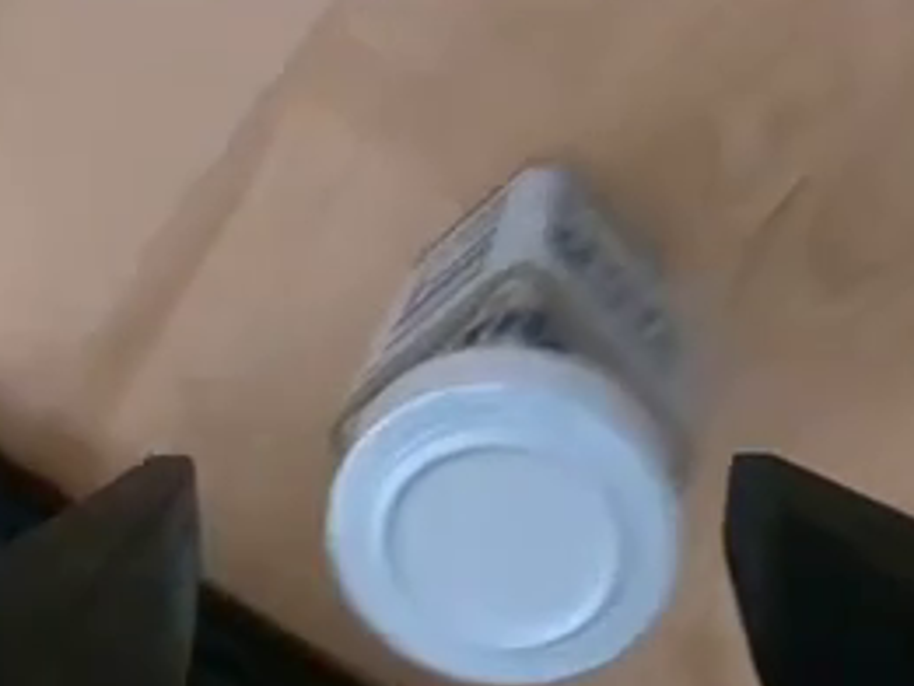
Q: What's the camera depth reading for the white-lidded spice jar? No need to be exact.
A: 0.14 m
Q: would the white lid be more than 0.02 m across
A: yes
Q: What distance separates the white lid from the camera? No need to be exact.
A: 0.15 m
